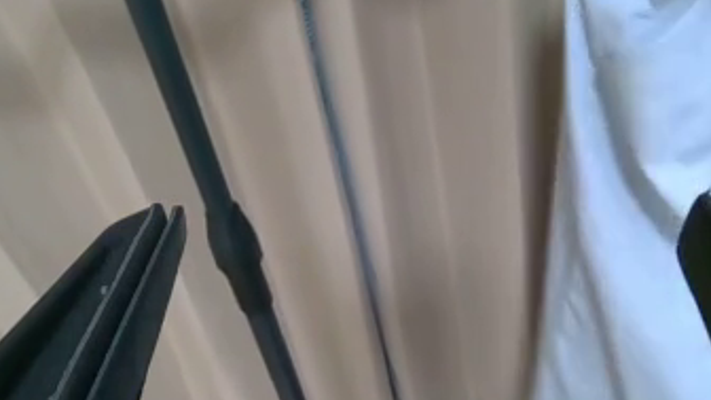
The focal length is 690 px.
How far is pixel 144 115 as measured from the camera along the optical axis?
689 millimetres

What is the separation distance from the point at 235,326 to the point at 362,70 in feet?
1.302

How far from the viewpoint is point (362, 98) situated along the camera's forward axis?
2.300 ft

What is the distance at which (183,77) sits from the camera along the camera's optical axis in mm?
404

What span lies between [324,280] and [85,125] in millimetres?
348

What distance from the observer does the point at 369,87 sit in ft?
2.297

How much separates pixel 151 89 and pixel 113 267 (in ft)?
1.916

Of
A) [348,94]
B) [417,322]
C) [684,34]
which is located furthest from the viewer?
[417,322]

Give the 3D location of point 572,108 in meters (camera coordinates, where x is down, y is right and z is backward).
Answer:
(-0.077, 0.183, -0.588)

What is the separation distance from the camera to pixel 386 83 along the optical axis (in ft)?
2.365

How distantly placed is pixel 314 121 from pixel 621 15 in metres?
0.315

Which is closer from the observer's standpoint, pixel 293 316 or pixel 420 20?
pixel 420 20

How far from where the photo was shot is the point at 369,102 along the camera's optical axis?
0.708 m

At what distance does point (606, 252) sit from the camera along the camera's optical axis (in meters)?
0.651

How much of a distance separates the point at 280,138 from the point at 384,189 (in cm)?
12.8

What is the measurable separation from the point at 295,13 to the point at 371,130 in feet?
0.478

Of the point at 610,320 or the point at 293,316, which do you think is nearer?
the point at 610,320

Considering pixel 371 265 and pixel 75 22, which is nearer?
pixel 75 22

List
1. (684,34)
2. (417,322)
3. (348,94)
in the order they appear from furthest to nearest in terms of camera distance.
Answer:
(417,322), (348,94), (684,34)

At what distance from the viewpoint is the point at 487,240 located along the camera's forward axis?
890 mm

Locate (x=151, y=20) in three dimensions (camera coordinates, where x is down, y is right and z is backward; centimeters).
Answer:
(-9.5, -10.8, -37.9)

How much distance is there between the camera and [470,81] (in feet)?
2.432

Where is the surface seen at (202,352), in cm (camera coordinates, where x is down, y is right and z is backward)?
(19.8, -19.8, -89.2)
